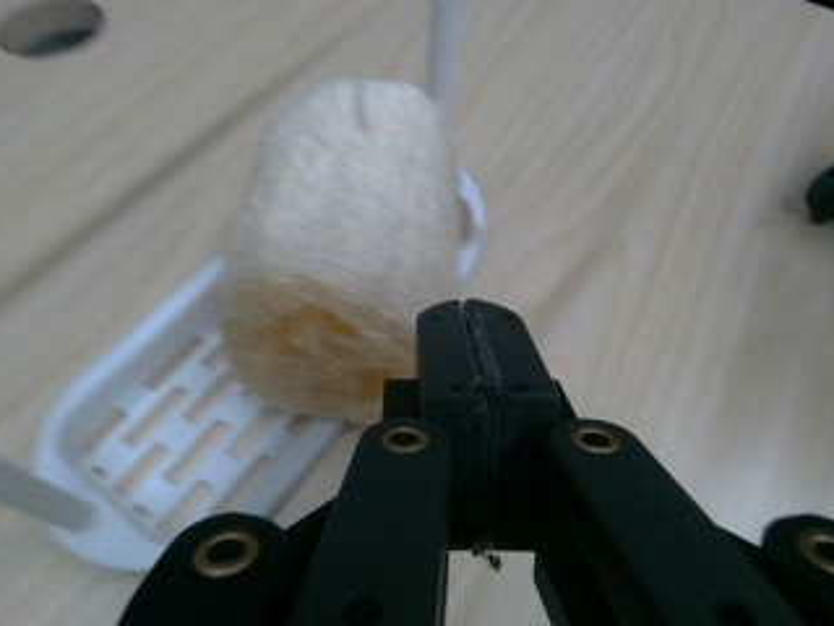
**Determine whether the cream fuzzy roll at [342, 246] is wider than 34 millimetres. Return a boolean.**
True

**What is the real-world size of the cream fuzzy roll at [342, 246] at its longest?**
97 millimetres.

